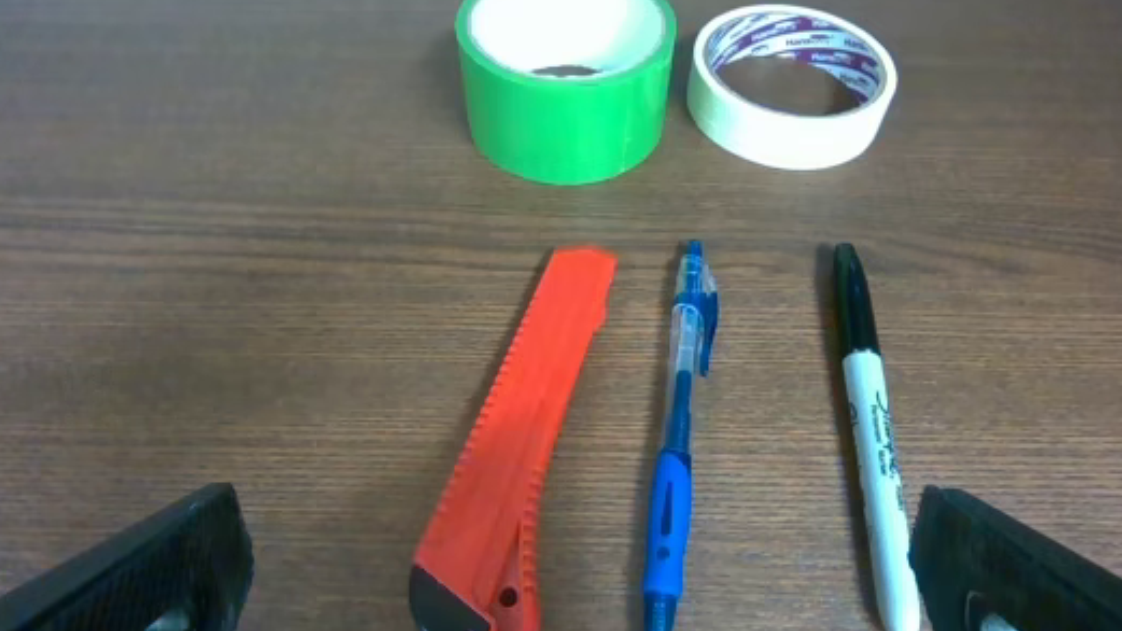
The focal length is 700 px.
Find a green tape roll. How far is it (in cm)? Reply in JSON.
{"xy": [565, 26], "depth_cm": 32.7}
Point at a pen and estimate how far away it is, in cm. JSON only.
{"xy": [862, 365], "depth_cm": 23.0}
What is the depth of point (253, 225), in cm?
27.8
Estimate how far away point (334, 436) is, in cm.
22.3
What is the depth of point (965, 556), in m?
0.083
